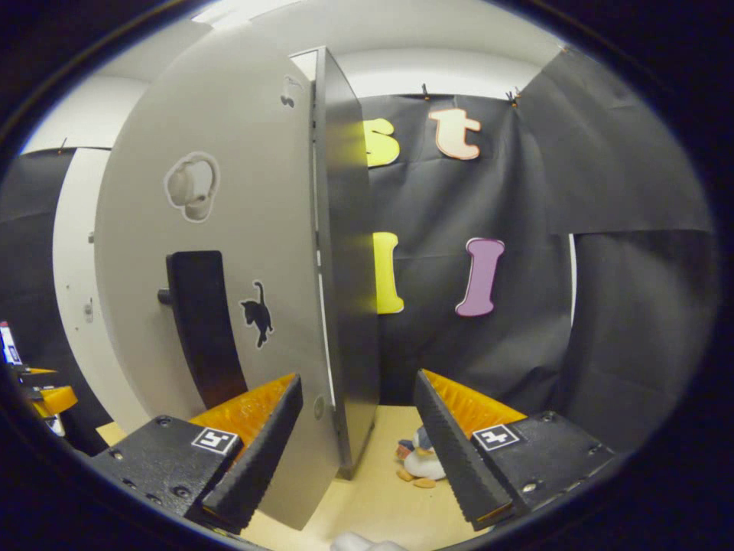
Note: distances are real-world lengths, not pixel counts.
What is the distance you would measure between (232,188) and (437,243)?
0.694 metres

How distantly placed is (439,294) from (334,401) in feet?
1.815

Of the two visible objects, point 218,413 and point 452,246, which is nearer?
point 218,413

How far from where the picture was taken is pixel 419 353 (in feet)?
2.619

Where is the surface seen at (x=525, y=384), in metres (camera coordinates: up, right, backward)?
(-0.463, 0.617, -0.703)

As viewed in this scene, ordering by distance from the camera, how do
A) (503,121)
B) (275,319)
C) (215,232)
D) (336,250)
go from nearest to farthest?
(215,232), (275,319), (336,250), (503,121)

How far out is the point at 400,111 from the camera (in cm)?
75.3

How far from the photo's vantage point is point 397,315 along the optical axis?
31.61 inches

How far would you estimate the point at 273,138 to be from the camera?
0.199m

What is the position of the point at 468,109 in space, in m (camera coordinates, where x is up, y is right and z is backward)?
(0.750, 0.419, -0.699)

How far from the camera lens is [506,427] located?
0.067 metres

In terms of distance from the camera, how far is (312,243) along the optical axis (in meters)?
0.286

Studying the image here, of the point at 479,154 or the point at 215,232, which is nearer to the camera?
the point at 215,232

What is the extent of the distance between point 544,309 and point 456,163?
650mm

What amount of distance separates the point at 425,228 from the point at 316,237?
1.816 feet

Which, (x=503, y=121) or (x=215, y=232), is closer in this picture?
(x=215, y=232)

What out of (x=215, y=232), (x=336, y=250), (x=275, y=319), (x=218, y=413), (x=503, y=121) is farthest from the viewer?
(x=503, y=121)

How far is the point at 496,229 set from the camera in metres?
0.720

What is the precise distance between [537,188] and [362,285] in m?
0.776

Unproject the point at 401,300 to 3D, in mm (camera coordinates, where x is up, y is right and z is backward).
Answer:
(-92, 115, -793)

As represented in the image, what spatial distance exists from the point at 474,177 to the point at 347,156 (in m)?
0.555

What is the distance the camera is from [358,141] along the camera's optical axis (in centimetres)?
46.4

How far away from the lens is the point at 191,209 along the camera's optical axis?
0.398 ft
